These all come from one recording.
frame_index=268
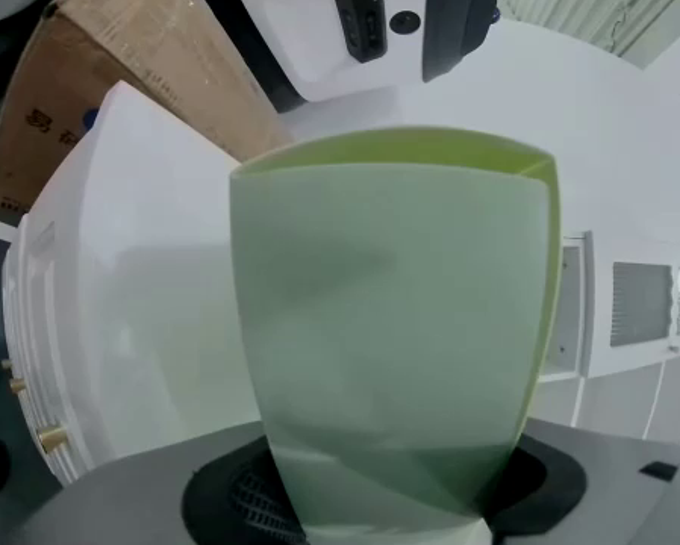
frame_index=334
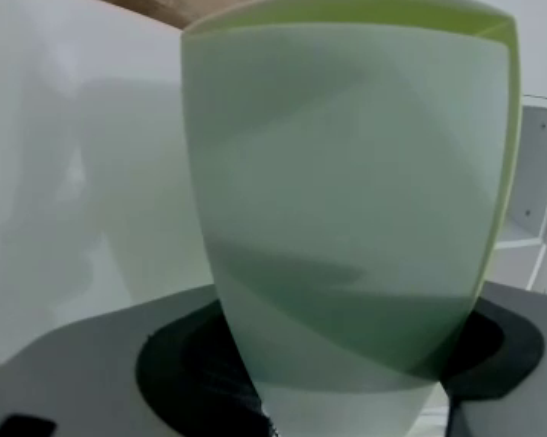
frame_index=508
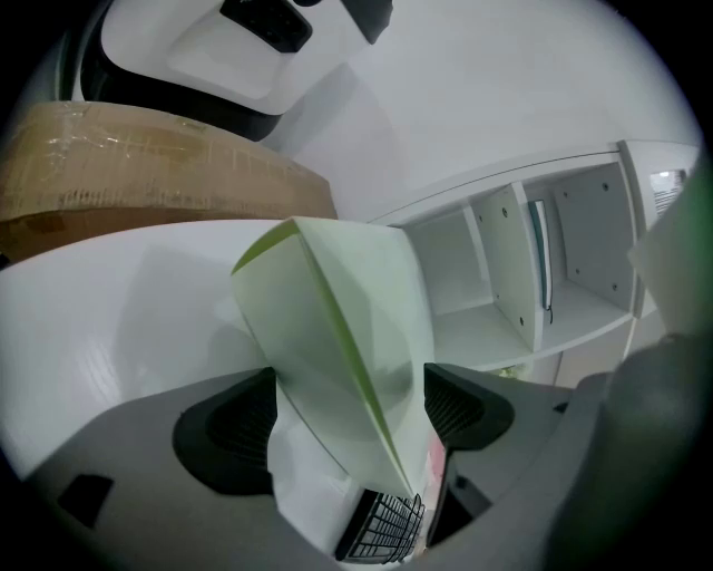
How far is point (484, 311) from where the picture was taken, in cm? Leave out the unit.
36.3

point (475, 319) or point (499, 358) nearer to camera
point (499, 358)

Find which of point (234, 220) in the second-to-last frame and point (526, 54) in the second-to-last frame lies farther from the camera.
point (526, 54) in the second-to-last frame

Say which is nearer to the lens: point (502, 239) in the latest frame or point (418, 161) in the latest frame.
point (502, 239) in the latest frame

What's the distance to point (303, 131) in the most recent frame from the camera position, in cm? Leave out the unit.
47.0

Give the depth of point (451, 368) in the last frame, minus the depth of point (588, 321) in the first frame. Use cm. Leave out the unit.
-20.8

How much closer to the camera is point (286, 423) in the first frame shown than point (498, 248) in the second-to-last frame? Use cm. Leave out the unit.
24.5

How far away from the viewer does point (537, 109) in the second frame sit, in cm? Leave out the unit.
21.0

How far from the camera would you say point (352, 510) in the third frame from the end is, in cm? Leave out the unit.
5.9

